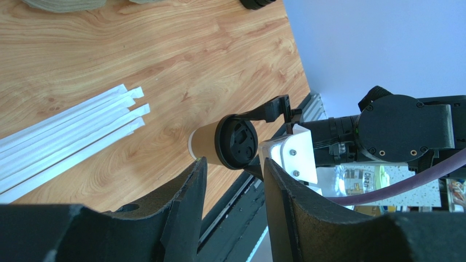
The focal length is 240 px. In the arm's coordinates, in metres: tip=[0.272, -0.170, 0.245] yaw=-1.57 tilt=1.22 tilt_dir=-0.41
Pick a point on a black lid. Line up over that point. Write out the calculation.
Black lid: at (237, 141)
Spot straight below the gripper: (102, 167)
Error right in the picture ≈ 0.152 m
Error up in the picture ≈ 0.041 m
Picture right, in the arm's axes = (cos(yaw), sin(yaw)) = (cos(-1.57), sin(-1.57)) = (0.001, -1.000)
Picture up, in the arm's axes = (-sin(yaw), cos(yaw)) = (1.000, 0.001)
Move = error right · picture right + error up · picture up = 0.152 · (0.001, -1.000) + 0.041 · (1.000, 0.001) = (0.041, -0.152) m
New position = tip + move = (0.272, -0.170) + (0.041, -0.152) = (0.313, -0.322) m
Length of the move = √(0.041² + (-0.152)²) = 0.157 m
Lined up before moving (within 0.02 m)? 0.157 ≥ 0.02, so no
